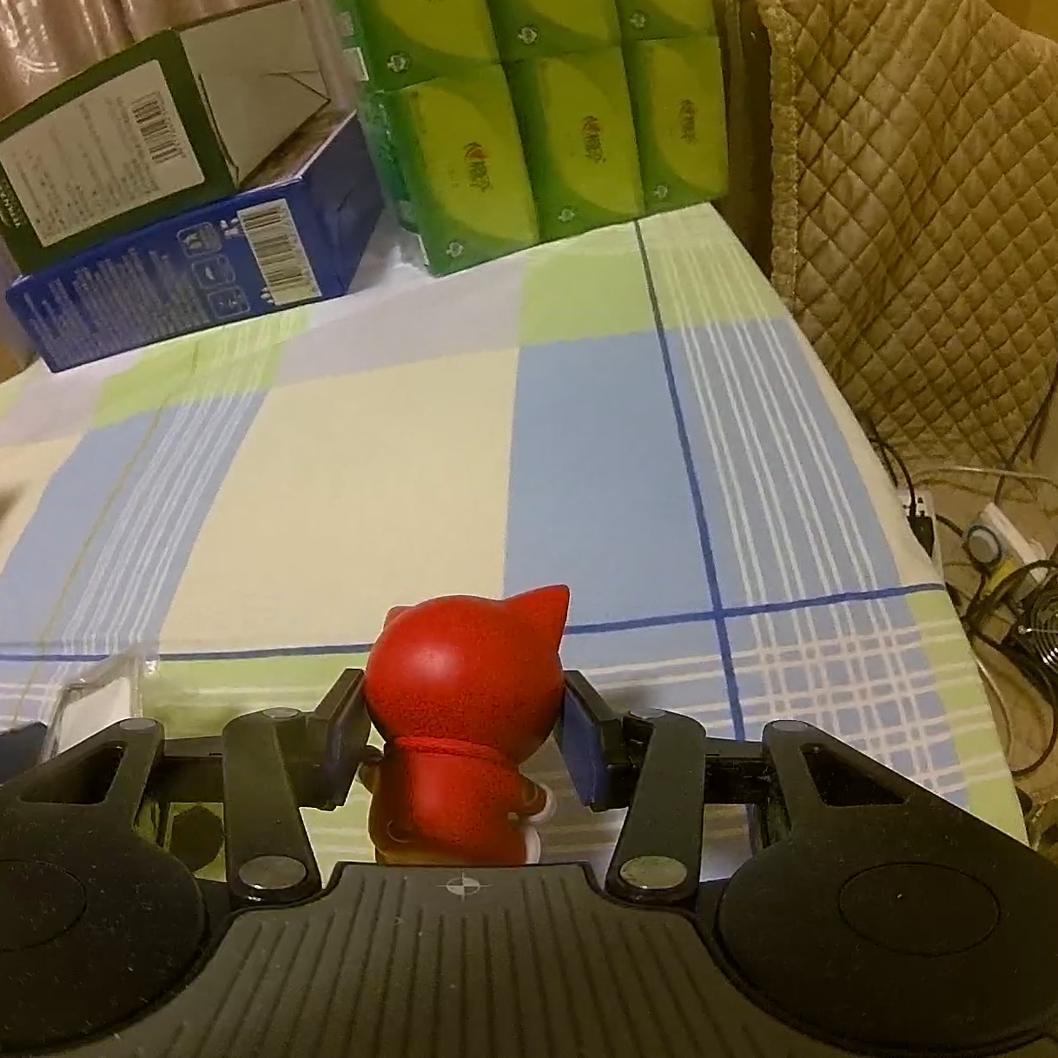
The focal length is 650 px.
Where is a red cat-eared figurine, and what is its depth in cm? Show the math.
Location: (464, 710)
Opposite edges: (372, 720), (553, 726)
Size in the image = √((553 - 372)² + (726 - 720)²) = 181 px
Actual size ≈ 3.5 cm
Depth = focal length · actual size / size in the image = 650 · 3.5 / 181 = 12.6 cm
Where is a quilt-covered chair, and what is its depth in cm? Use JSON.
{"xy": [925, 190], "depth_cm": 40.4}
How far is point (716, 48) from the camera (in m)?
0.332
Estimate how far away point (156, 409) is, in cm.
37.3
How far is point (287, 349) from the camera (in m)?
0.379
